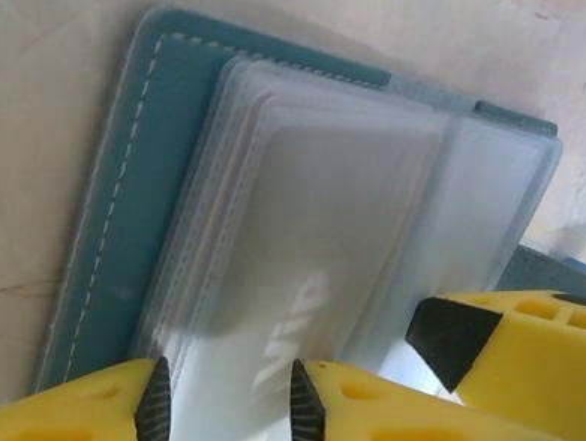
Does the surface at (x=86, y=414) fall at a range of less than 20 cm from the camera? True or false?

True

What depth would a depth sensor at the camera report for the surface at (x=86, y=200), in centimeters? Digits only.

8.0

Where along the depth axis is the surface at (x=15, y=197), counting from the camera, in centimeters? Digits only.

7.4

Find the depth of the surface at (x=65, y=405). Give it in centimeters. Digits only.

7.2

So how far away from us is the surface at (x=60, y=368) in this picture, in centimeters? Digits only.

8.9

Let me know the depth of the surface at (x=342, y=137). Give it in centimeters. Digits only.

10.4

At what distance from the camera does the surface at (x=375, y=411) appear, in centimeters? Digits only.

7.5

